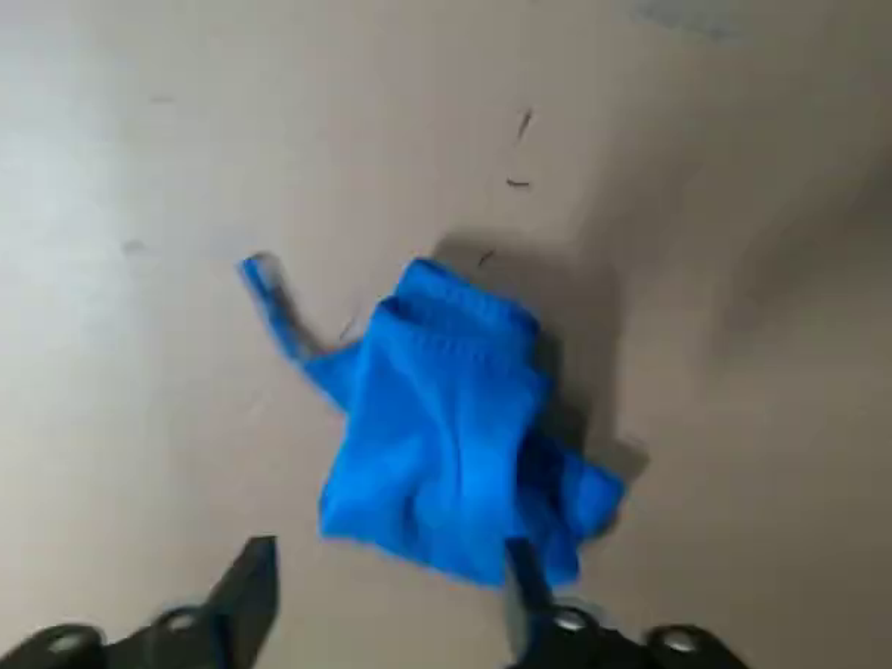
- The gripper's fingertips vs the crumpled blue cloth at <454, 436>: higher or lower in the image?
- lower
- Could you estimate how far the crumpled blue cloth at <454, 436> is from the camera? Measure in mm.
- around 201 millimeters
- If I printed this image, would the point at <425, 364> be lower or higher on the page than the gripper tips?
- higher
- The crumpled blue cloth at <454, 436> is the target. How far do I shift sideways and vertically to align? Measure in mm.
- 19 millimeters right, 21 millimeters up
